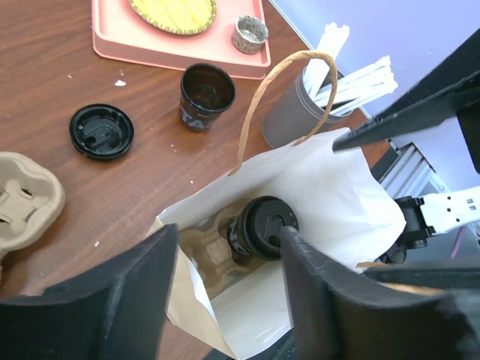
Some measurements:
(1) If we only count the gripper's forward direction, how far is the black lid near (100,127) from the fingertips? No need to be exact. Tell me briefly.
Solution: Estimated 0.29 meters.
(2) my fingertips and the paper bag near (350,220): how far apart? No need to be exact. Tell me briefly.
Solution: Roughly 0.23 meters.
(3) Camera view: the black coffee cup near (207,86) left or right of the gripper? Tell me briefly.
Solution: Hmm, left.
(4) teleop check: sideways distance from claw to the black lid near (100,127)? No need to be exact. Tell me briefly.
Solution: Close to 0.22 meters to the left.
